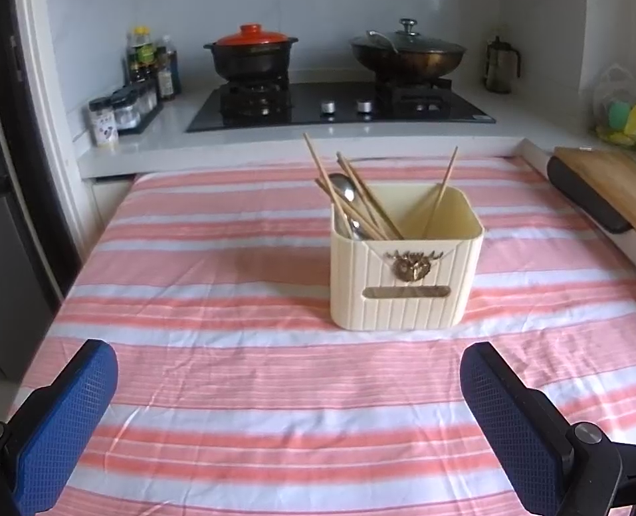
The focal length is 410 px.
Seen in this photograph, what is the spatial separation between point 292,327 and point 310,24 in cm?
108.2

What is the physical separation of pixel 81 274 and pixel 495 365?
593mm

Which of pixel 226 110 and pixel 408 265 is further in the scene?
pixel 226 110

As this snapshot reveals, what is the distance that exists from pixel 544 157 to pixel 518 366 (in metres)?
0.554

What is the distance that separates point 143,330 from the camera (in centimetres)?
45.6

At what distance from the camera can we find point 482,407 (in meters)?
0.096

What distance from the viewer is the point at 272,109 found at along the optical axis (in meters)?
0.981

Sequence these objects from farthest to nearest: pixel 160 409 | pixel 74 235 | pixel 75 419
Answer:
1. pixel 74 235
2. pixel 160 409
3. pixel 75 419

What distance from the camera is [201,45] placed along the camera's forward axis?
3.829ft

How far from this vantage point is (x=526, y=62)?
107.5 cm

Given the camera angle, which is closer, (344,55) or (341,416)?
(341,416)

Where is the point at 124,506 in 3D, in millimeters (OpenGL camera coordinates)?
(-161, -221, -281)

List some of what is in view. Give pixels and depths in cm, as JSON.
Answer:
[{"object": "metal spoon", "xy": [345, 188], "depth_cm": 48.4}, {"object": "lidded wok", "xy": [409, 52], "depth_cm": 88.0}, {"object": "cream ribbed utensil holder", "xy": [406, 275], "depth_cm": 41.3}, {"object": "red-lidded pot", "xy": [250, 50], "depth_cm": 90.1}, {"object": "gas hob", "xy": [339, 108], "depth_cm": 98.5}, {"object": "pink-and-white striped cloth", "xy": [256, 425], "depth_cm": 36.3}]

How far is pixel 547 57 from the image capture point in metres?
0.963

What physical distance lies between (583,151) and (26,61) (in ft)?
3.811

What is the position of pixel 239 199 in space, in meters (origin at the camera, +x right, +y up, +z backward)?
(-0.139, 0.104, -0.717)

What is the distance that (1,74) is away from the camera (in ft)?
1.904

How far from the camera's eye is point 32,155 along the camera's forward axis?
0.694m
